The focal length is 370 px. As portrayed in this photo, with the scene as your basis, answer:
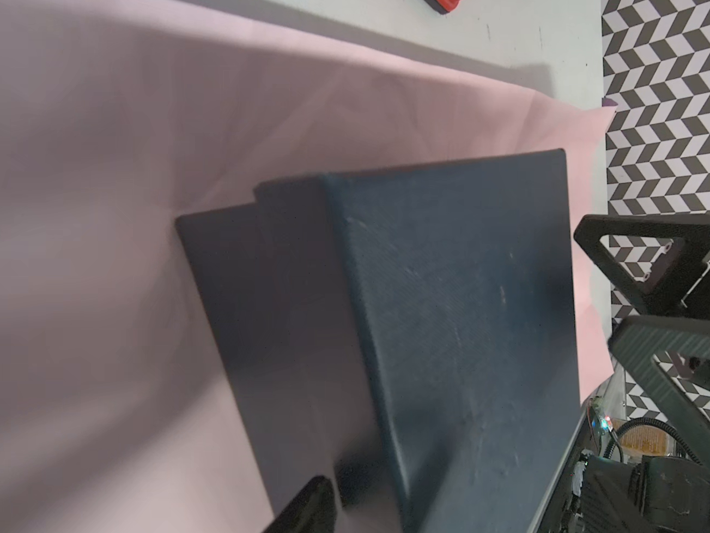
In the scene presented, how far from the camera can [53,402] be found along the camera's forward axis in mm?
111

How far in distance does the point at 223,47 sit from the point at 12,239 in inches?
2.97

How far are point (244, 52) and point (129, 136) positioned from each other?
4.6cm

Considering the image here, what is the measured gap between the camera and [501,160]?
0.113 m

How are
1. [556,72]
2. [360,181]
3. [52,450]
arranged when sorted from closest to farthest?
1. [360,181]
2. [52,450]
3. [556,72]

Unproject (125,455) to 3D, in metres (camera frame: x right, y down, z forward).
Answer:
(-0.062, 0.050, 0.121)

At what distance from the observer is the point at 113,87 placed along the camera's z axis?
11.6 cm

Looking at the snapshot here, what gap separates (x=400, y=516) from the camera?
8.4cm

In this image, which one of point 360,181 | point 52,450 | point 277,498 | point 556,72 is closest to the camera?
point 360,181

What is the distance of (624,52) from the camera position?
1.558 ft

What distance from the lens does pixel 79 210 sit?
0.112m

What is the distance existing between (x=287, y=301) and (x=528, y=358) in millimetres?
90

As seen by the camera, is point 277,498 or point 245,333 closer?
point 245,333

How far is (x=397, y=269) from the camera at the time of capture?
0.270 feet

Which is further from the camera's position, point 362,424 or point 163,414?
point 163,414

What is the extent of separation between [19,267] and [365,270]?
83mm

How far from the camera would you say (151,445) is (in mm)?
125

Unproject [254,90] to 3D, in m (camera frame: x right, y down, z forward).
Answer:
(-0.033, -0.057, 0.141)

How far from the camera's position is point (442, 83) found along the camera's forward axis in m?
0.217

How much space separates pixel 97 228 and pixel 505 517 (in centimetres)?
14.5

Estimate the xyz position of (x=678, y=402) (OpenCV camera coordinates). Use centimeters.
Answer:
(11.3, 4.5, 10.6)

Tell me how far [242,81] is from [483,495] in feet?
0.489

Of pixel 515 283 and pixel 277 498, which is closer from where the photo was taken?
pixel 515 283
